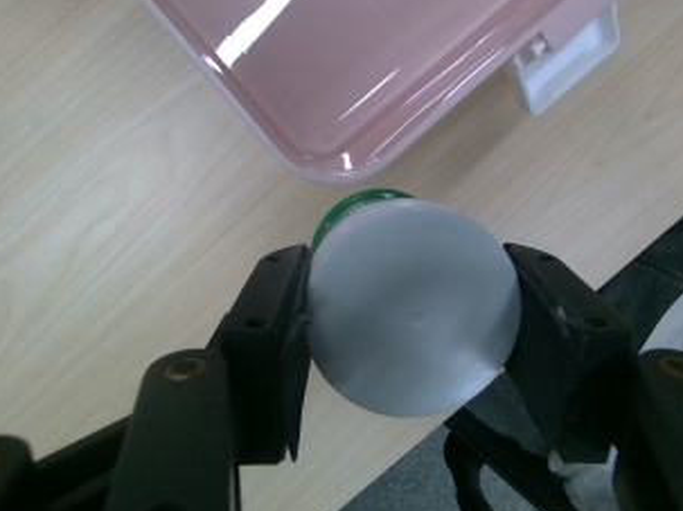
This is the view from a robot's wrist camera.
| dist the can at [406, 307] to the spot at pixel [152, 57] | 0.234m. |
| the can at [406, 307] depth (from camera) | 0.089m. |
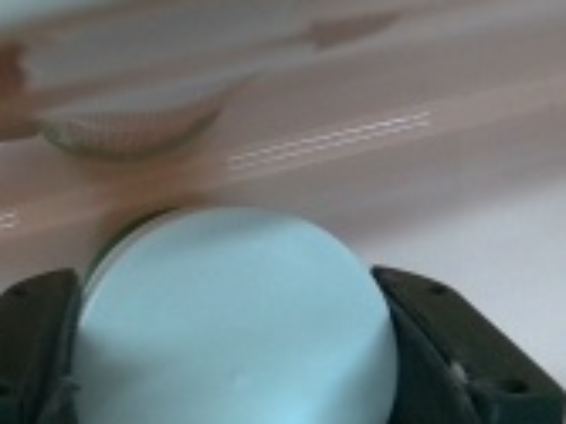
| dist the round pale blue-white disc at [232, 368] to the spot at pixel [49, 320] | 0.023m. |
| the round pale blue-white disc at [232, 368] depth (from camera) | 0.089m. |
